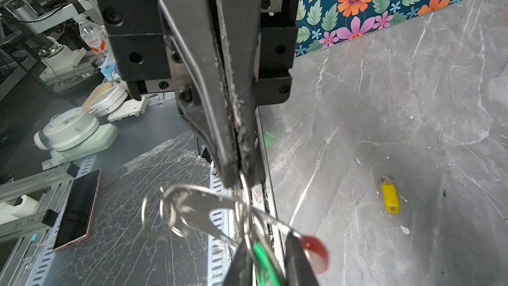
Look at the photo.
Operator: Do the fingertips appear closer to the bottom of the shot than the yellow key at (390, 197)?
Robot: yes
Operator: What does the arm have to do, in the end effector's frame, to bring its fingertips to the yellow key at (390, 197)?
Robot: 200 mm right; 206 mm down; 226 mm forward
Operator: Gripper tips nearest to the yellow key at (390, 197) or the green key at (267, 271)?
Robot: green key
